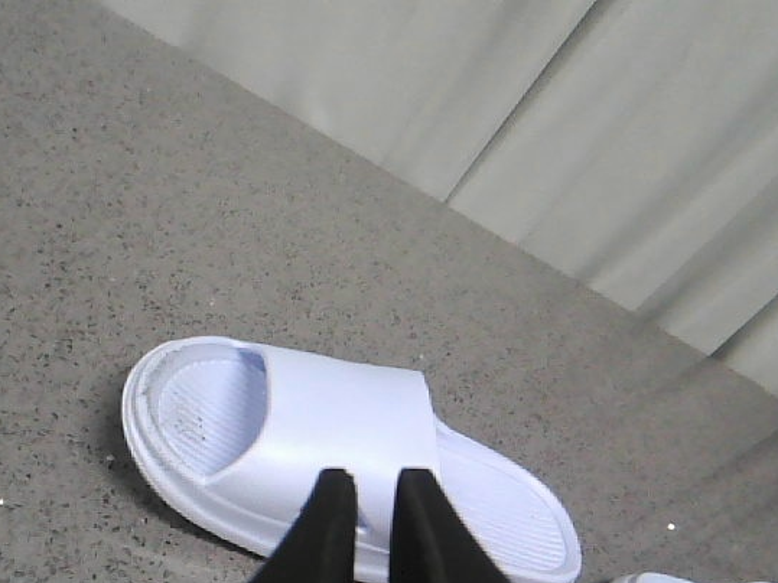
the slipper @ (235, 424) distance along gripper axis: 17 cm
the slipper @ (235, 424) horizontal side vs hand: Left
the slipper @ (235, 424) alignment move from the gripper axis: 6 cm left / 7 cm down
